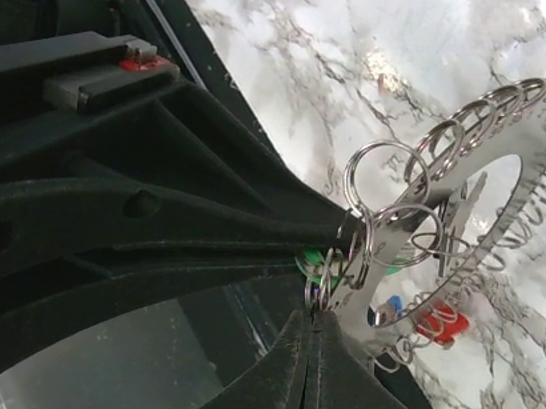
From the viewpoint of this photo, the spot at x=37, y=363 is 24.6 inches away.
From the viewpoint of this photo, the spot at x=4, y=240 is 4.4 inches away.
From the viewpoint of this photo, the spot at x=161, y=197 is 5.4 inches away.
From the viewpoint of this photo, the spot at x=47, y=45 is 5.9 inches away.
